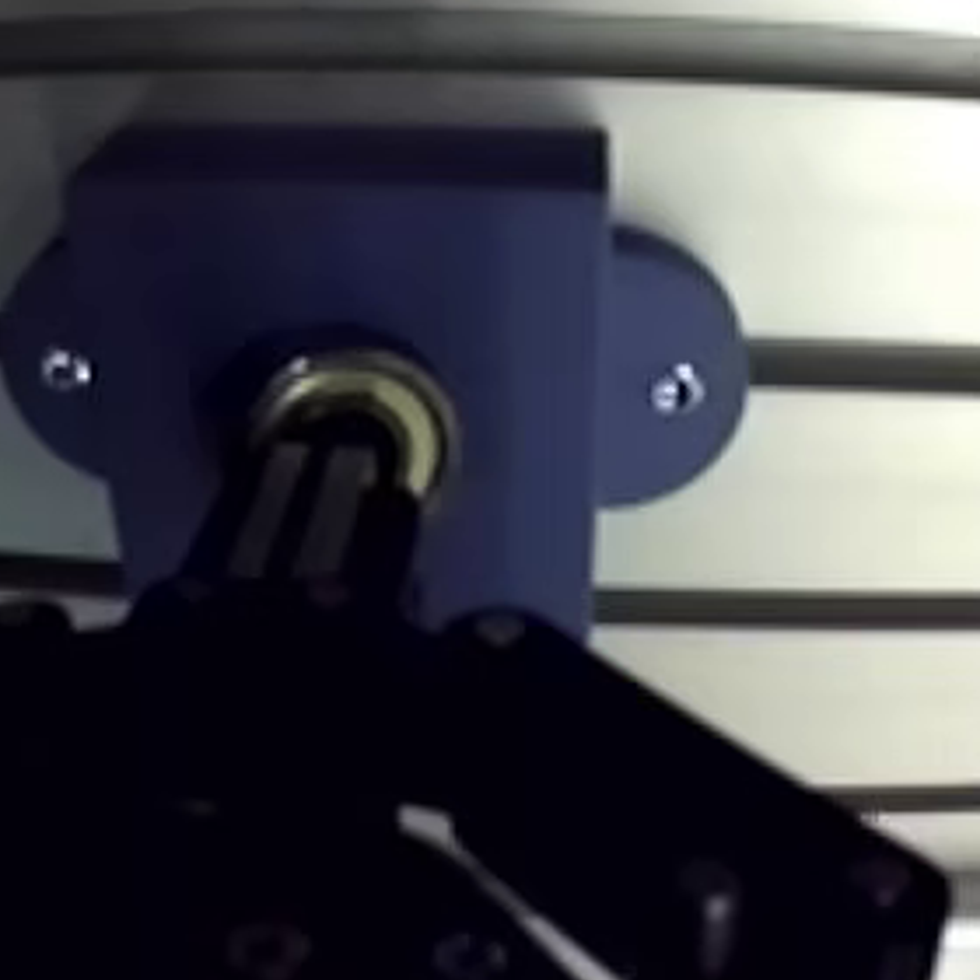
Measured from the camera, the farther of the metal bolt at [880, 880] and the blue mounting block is the blue mounting block.
